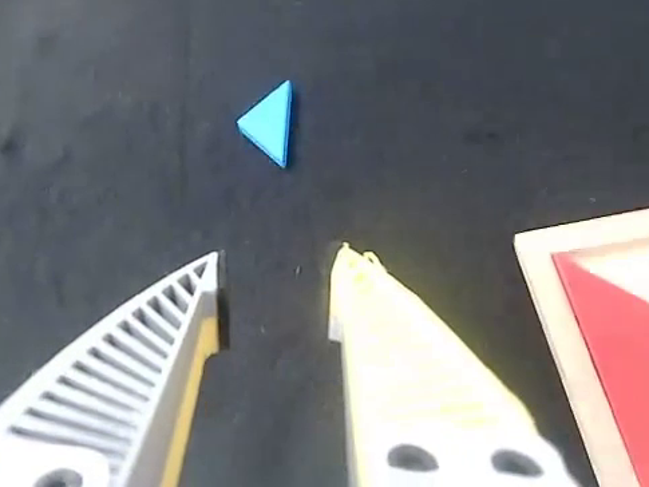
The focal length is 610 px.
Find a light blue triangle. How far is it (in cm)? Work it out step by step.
Location: (272, 125)
Edges: (237, 119), (292, 125)
Size in the image = sqrt((292 - 237)**2 + (125 - 119)**2) = 55 px
Real size ~ 2.8 cm
Depth = focal length * real size / size in the image = 610 * 2.8 / 55 = 31.1 cm
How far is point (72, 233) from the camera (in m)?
0.294
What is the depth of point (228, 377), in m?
0.240
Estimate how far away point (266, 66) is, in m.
0.314
